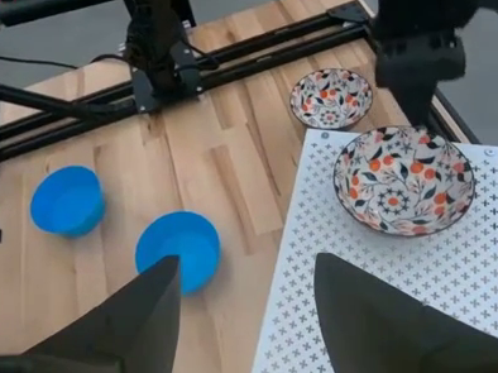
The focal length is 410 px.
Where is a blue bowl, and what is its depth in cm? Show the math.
Pixel: (181, 235)
Edges: (144, 231), (216, 266)
Size in pixels = √((216 - 144)² + (266 - 231)²) = 80 px
Real size ≈ 11.3 cm
Depth = focal length × real size / size in pixels = 410 × 11.3 / 80 = 57.9 cm
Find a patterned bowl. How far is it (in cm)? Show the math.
Pixel: (402, 171)
Edges: (404, 128), (404, 235)
Size in pixels = 235 - 128 = 107 px
Real size ≈ 10.5 cm
Depth = focal length × real size / size in pixels = 410 × 10.5 / 107 = 40.2 cm
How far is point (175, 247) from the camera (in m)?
0.600
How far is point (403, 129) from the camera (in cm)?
39.9
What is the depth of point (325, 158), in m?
0.466
